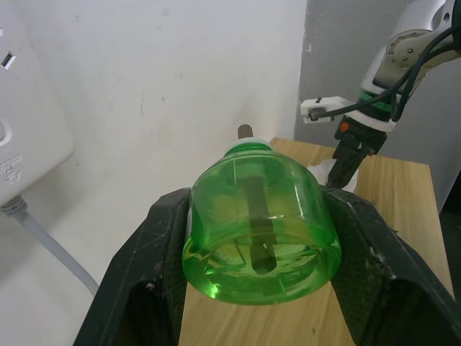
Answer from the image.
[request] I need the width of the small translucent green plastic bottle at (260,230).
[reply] I'd estimate 0.038 m.
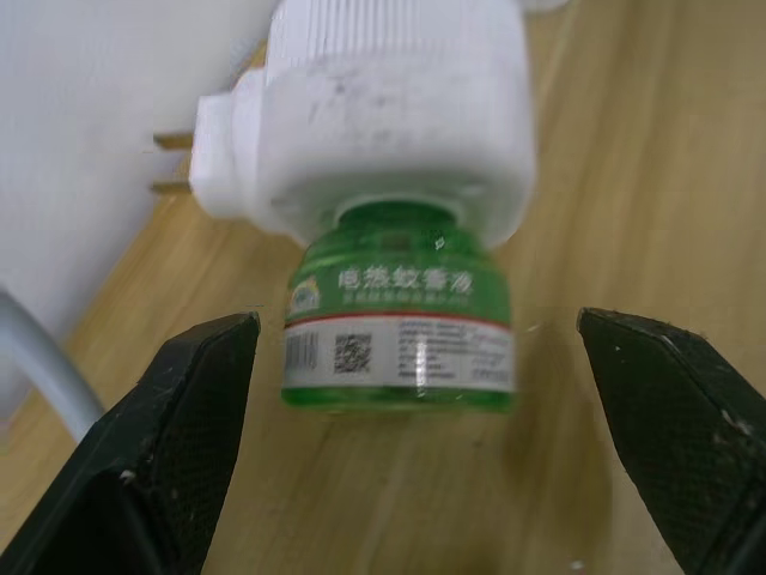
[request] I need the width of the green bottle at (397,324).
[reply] I'd estimate 0.041 m.
